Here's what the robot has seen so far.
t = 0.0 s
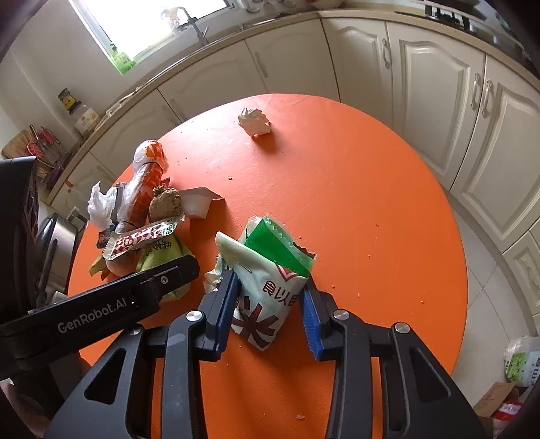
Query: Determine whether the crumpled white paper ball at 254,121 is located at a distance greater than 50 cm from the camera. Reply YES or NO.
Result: NO
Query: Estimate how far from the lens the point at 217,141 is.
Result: 26.7 cm
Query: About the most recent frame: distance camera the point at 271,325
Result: 10.5 cm
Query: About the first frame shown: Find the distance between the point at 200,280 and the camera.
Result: 16.3 cm
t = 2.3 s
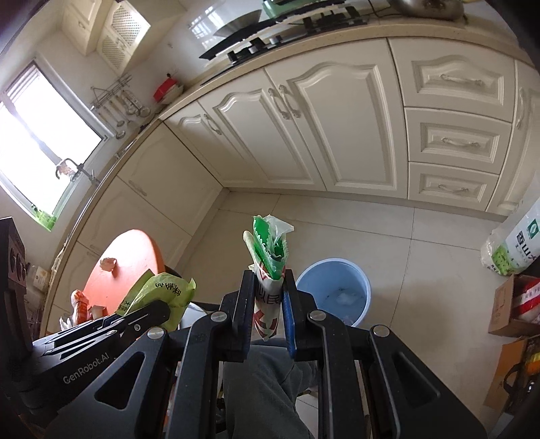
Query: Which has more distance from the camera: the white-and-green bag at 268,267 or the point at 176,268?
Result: the point at 176,268
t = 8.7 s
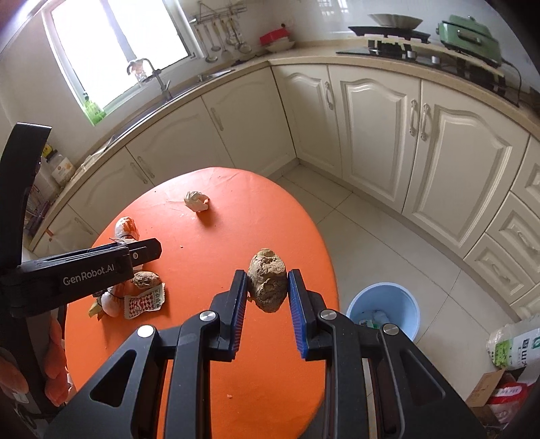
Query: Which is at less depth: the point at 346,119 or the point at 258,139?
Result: the point at 346,119
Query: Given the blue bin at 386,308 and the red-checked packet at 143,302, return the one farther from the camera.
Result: the blue bin
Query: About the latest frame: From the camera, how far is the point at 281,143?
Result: 129.6 cm
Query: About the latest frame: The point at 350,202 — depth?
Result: 114.9 cm
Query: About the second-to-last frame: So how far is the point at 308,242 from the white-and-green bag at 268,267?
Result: 95.0 cm
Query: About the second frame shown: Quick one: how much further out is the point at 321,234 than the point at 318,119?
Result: 33.9 cm
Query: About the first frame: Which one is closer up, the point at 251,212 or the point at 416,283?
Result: the point at 416,283
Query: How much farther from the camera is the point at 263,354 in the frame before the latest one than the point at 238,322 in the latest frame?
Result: 28.8 cm
